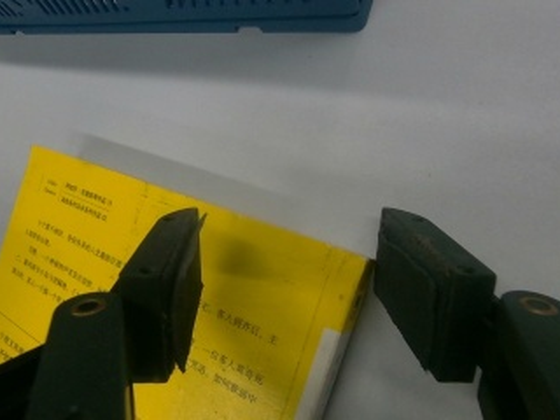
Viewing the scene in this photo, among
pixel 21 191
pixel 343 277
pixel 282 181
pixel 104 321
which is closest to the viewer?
pixel 104 321

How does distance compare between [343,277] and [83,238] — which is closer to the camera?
[343,277]

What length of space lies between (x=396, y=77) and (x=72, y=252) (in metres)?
0.124

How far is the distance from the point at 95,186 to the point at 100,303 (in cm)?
8.3

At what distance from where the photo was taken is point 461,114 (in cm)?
10.8

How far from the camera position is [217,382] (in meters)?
0.107

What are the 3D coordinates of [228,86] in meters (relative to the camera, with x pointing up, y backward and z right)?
(0.047, -0.143, -0.020)

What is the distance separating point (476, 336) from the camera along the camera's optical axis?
0.070 metres

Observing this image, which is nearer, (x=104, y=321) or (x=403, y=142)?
(x=104, y=321)

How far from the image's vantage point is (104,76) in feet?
0.572

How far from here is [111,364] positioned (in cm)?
5.2

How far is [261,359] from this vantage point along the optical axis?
0.103 m

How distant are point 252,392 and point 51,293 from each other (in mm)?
80

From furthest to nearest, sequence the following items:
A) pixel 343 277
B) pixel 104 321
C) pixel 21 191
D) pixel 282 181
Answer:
1. pixel 21 191
2. pixel 282 181
3. pixel 343 277
4. pixel 104 321

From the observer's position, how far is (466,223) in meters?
0.103

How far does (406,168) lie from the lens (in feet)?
0.367

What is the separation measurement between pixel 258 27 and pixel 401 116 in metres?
0.063

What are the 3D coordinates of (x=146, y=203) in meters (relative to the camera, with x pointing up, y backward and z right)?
(0.002, -0.111, -0.040)

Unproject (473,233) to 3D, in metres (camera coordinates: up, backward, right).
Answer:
(-0.006, -0.102, 0.050)

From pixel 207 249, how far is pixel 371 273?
0.048 meters

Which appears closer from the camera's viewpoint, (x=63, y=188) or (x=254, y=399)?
(x=254, y=399)

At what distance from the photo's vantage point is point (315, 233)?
12.0 cm

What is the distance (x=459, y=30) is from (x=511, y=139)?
36 mm
